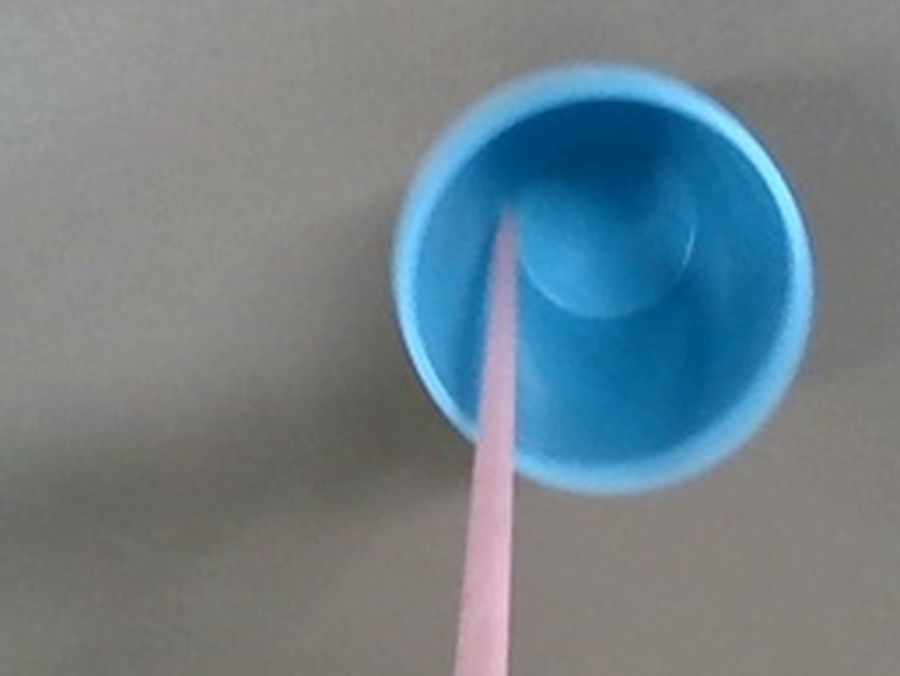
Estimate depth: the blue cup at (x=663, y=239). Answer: About 34.8 centimeters
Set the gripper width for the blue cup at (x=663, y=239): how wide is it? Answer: About 8.3 centimeters
